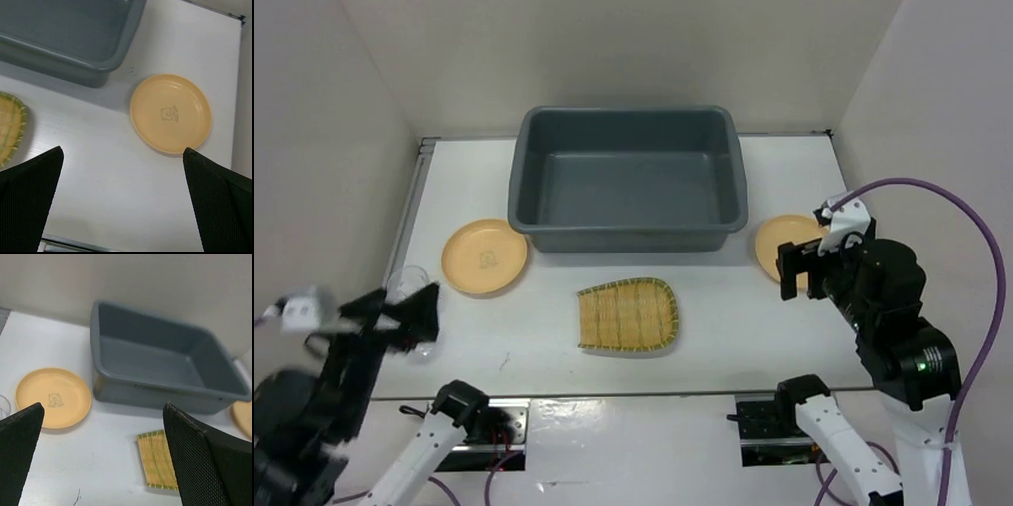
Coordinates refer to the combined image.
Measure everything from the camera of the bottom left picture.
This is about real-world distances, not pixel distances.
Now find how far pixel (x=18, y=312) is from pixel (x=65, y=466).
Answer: Somewhere around 58.8 centimeters.
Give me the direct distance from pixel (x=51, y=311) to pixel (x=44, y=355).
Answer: Around 23.7 centimeters.
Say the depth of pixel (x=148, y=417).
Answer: Pixel (x=148, y=417) sits about 62.6 centimeters away.
